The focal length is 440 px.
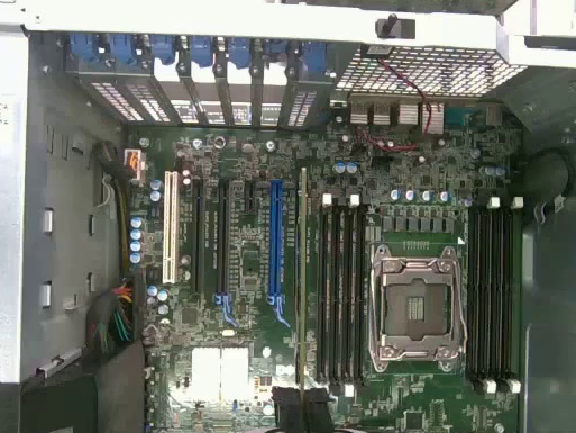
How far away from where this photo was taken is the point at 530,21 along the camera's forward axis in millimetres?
407

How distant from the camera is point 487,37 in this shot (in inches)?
8.66

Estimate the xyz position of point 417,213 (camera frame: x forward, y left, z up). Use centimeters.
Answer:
(36.6, -10.6, 0.2)

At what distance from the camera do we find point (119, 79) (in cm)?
25.4

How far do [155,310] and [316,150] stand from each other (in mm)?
182

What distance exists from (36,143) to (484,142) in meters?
0.330

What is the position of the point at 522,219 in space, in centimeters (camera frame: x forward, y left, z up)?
(37.3, -19.7, -0.3)

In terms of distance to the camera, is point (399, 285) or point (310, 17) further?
point (399, 285)

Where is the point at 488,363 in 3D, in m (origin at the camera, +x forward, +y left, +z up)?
(0.360, -0.166, -0.121)

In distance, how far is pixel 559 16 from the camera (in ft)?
1.345

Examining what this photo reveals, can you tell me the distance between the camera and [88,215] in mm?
285

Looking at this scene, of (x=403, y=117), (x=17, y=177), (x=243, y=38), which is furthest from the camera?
(x=403, y=117)

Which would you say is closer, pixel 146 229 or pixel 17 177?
pixel 17 177

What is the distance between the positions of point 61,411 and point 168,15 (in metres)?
0.200

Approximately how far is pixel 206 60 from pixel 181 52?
16 millimetres

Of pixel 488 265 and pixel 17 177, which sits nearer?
pixel 17 177

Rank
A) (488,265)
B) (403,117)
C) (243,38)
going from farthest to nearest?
(488,265) > (403,117) > (243,38)

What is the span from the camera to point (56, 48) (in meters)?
0.234

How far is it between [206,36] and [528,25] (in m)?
0.332

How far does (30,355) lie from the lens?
208mm

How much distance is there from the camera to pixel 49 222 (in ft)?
0.755

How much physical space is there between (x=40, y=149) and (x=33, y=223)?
38mm

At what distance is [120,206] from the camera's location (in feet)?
1.111
